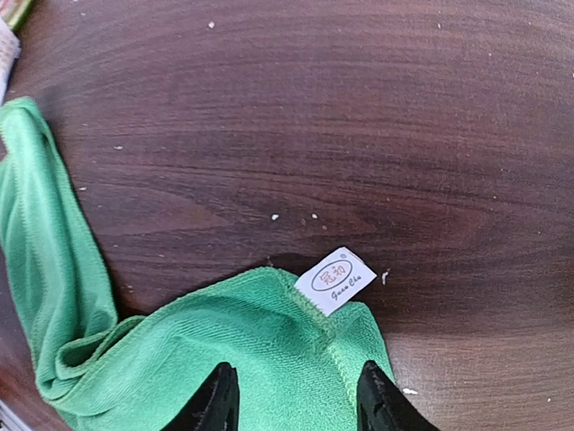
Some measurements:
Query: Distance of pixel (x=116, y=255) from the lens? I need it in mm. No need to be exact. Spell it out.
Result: one hundred eighty-seven millimetres
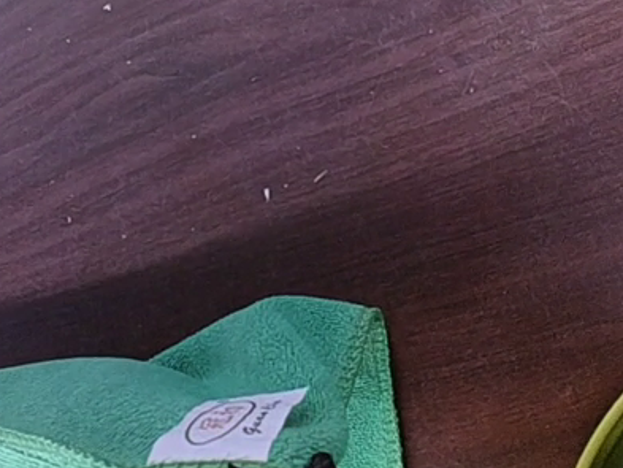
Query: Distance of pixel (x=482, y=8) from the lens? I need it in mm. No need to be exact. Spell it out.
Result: two hundred nineteen millimetres
